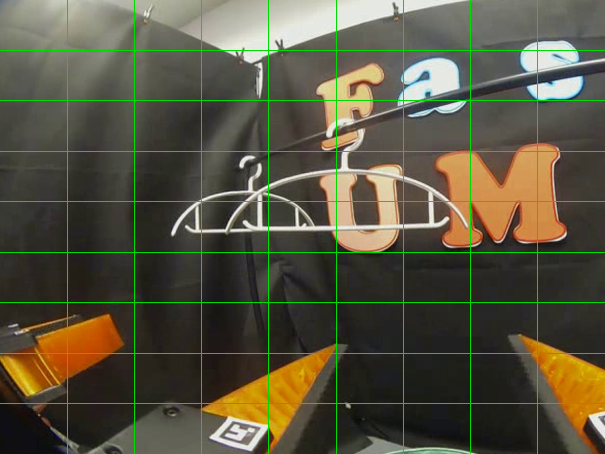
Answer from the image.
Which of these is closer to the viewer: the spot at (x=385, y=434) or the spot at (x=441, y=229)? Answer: the spot at (x=441, y=229)
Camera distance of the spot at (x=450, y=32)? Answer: roughly 862 mm
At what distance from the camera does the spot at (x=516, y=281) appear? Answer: roughly 808 mm
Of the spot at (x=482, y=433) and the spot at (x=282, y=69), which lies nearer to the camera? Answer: the spot at (x=482, y=433)
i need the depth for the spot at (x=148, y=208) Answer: roughly 1024 mm
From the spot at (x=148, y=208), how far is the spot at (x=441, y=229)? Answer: roughly 963 mm
